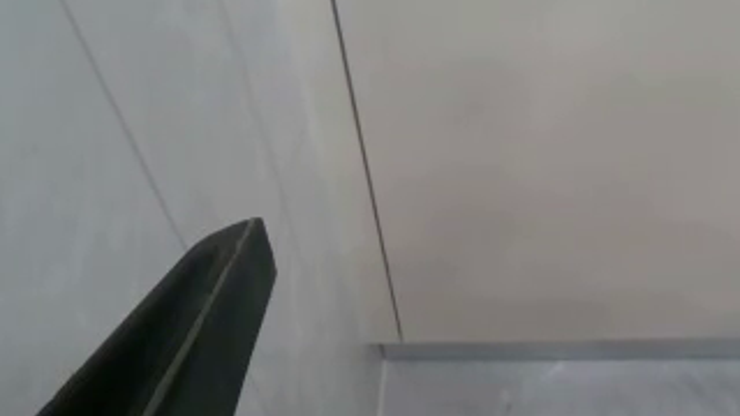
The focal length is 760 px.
Estimate the real-world distance between the spot at pixel x=100, y=183 and the spot at pixel x=338, y=91.
223 millimeters.
How far does the spot at pixel x=84, y=125 lie from the point of view of this shot?
304 millimeters.
Please report the distance between the lens and the spot at pixel x=338, y=91.
508 millimeters.
What's the distance from my viewpoint to the spot at pixel x=634, y=19?
446 millimeters.
